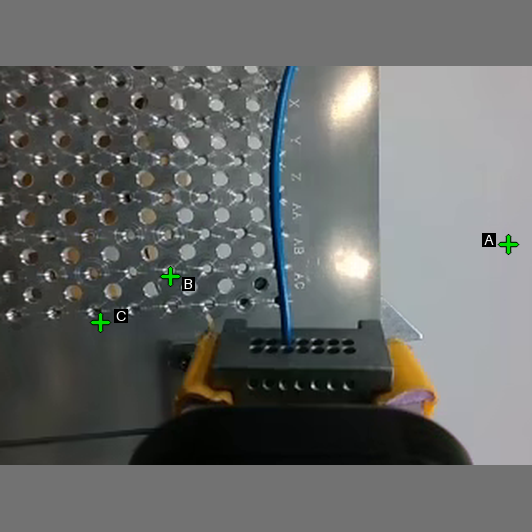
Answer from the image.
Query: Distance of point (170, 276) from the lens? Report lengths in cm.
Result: 28.0 cm.
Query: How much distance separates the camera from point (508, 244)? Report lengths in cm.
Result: 31.3 cm.
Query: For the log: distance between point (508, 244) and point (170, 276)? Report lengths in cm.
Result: 21.1 cm.
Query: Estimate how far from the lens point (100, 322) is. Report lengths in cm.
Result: 27.7 cm.
